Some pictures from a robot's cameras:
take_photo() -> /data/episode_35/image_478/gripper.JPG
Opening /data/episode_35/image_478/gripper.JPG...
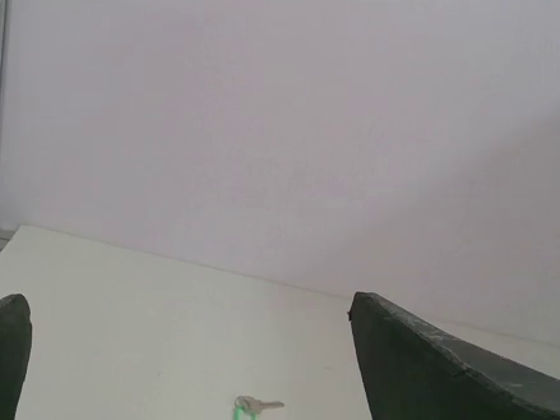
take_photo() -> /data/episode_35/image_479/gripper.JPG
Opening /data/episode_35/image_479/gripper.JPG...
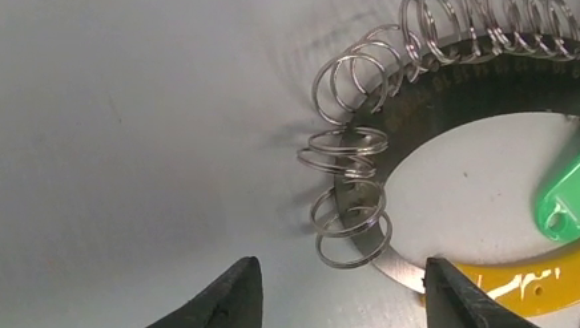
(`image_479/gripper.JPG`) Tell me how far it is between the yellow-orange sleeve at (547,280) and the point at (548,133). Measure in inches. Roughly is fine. 2 in
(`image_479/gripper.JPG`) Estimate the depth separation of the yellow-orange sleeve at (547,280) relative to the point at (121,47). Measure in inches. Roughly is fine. 1 in
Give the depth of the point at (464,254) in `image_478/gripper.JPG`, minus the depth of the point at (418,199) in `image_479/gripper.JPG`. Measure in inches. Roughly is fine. 26 in
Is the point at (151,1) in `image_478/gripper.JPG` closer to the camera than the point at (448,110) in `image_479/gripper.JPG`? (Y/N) N
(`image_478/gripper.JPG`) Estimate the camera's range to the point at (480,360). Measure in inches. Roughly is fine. 4 in
